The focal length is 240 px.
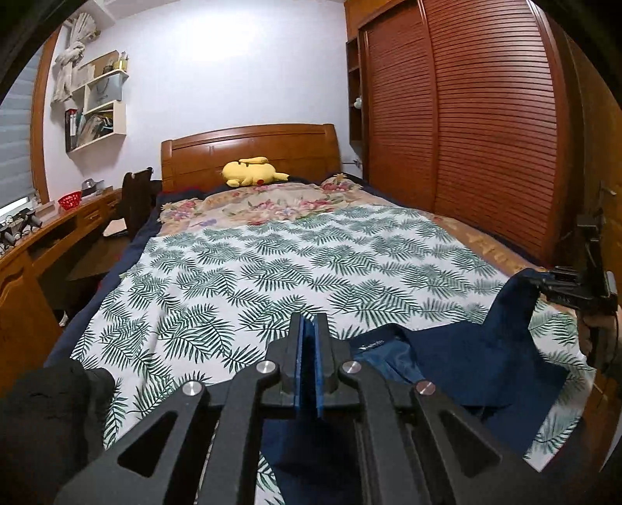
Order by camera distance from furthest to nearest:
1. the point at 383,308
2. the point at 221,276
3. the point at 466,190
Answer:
the point at 466,190
the point at 221,276
the point at 383,308

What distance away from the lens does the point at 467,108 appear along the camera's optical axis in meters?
0.741

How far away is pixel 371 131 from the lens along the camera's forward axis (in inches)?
61.35

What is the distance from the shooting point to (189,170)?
5.197ft

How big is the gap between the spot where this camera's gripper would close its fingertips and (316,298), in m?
0.428

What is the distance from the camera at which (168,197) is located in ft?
4.702

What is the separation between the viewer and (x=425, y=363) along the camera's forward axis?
0.340 metres

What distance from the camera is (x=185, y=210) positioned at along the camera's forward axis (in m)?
1.328

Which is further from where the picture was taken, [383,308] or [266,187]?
[266,187]

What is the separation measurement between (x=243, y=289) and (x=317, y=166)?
155.8 centimetres

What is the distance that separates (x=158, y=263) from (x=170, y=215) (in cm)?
69.4

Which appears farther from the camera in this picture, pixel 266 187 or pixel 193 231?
pixel 266 187

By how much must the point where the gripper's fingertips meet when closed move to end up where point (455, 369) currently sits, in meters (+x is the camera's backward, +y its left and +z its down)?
(-0.180, -0.242, 0.149)

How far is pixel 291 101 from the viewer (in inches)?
67.16

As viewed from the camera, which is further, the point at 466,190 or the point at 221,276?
the point at 466,190

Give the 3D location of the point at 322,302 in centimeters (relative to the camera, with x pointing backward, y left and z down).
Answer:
(-54.4, -2.9, 10.1)

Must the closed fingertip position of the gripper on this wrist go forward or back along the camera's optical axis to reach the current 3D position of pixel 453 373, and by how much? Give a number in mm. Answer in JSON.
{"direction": "forward", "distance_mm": 175}

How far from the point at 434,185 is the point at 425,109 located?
17.24 inches

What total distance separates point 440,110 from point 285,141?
123.0 cm

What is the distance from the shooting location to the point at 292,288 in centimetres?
59.8

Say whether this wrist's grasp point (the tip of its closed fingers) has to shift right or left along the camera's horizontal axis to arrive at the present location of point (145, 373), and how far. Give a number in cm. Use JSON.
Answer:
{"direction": "left", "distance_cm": 29.9}

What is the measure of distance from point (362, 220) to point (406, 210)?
195 millimetres

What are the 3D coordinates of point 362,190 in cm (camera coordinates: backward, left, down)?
(-154.8, -35.6, -45.6)

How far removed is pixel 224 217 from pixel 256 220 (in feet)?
0.679

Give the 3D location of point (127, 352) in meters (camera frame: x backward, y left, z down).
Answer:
(-0.368, 0.387, 0.201)

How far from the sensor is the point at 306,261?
0.732 metres

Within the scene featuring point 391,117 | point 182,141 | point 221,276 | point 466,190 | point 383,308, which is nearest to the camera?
point 383,308
